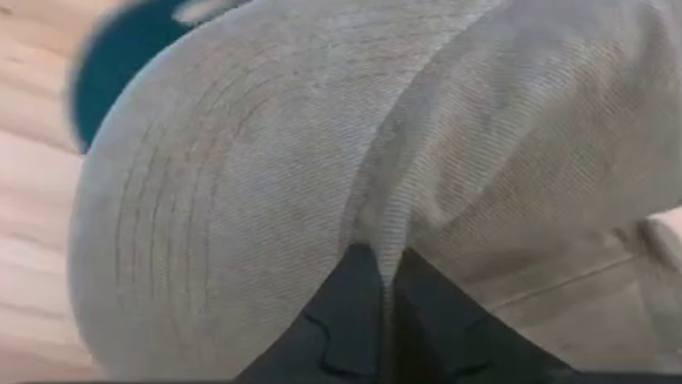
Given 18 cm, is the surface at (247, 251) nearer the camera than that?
yep

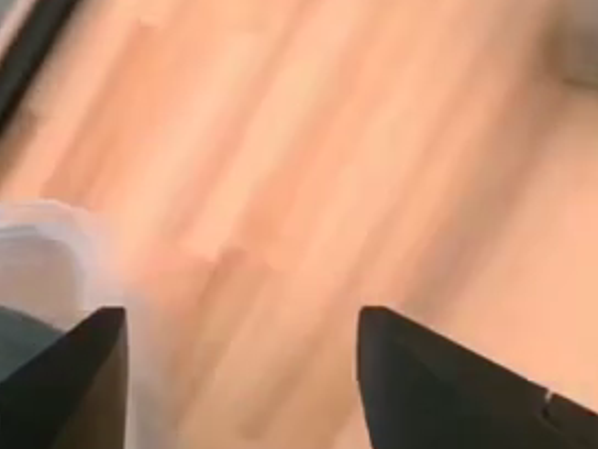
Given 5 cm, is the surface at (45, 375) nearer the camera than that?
nope

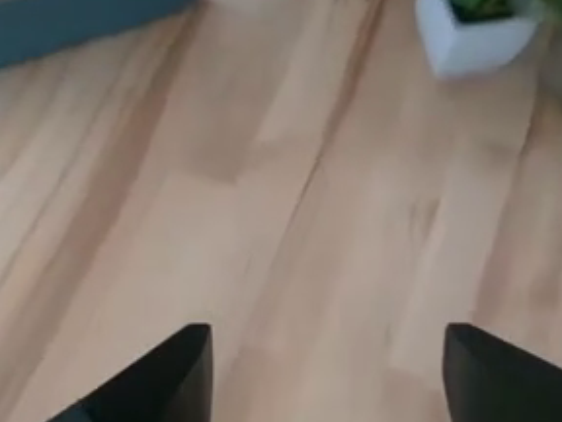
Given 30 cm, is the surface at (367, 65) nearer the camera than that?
nope

